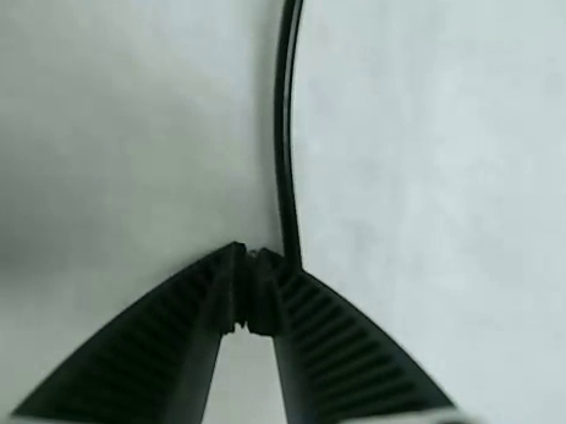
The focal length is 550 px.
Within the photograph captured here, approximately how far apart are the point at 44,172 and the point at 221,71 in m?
0.045

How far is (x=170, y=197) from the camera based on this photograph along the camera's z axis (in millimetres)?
124

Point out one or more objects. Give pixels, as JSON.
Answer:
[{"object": "black cord", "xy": [286, 83]}]

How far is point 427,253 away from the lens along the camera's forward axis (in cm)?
13.8

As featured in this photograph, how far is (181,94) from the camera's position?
0.115 m

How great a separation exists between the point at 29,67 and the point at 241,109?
0.044 metres

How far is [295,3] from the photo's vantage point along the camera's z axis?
0.109m

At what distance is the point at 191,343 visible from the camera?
0.329 feet

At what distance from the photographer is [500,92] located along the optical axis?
0.120 metres

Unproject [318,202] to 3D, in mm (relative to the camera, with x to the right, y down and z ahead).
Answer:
(8, -2, 131)

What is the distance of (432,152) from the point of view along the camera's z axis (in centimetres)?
12.6

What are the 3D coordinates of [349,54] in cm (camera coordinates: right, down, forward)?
(1.4, -3.4, 11.6)

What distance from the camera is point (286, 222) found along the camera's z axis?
0.414 feet

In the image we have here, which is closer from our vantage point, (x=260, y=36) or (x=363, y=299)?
(x=260, y=36)

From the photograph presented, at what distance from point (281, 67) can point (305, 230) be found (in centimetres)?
4.0

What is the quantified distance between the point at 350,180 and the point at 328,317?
3.6cm

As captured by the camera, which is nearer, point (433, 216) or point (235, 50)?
point (235, 50)

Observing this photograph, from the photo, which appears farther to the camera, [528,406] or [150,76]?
[528,406]
